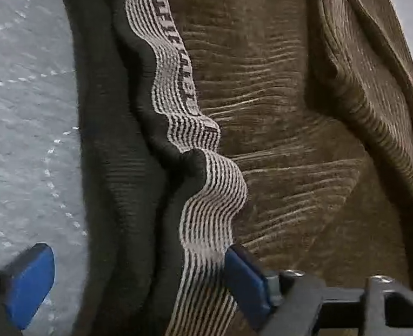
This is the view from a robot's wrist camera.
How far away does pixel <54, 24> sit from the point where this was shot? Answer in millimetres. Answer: 203 millimetres.
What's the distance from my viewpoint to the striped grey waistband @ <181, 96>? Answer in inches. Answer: 8.2 inches.
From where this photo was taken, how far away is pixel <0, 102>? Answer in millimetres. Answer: 173 millimetres.
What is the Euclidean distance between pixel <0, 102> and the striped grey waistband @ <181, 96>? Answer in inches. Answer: 3.6 inches.
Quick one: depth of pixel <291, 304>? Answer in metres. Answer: 0.089 metres.
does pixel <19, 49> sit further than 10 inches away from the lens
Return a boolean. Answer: False
